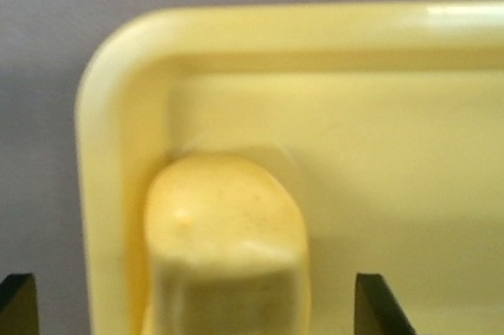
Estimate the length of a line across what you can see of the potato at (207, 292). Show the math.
Actual size ≈ 5.6 cm
Edges: (147, 291), (309, 295)
Size in the image = sqrt((309 - 147)^2 + (295 - 291)^2) = 162 px
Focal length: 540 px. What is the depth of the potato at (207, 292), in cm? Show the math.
Depth = focal length * actual size / size in the image = 540 * 5.6 / 162 = 18.7 cm
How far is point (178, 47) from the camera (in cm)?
18.7
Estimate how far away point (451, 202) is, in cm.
19.7
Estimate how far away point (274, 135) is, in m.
0.201
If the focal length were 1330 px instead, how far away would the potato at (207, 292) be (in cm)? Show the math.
Depth = focal length * actual size / size in the image = 1330 * 5.6 / 162 = 46.0 cm
